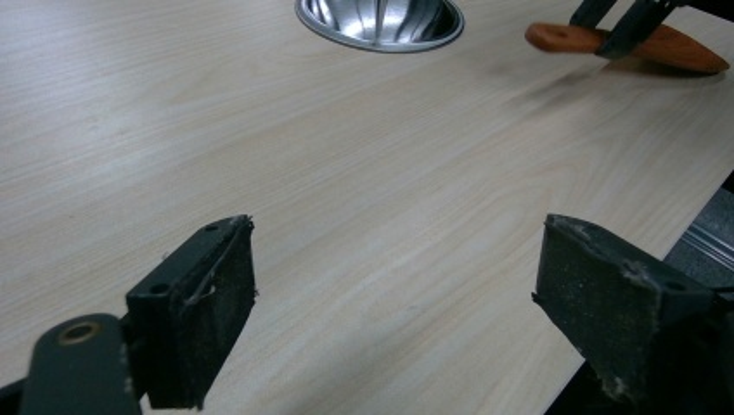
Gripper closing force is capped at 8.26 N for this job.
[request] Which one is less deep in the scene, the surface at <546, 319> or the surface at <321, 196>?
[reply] surface at <546, 319>
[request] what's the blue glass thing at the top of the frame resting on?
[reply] It's shiny silver metal rather than blue glass, and it's resting on the wood-grain tabletop.
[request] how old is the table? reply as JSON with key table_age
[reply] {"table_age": "can't tell from the photo"}
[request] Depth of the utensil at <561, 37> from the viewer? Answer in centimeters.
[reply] 23.6
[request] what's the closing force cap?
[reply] 8.26 N
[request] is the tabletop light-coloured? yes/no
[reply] Yes, it's light
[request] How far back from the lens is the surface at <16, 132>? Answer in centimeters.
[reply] 19.5
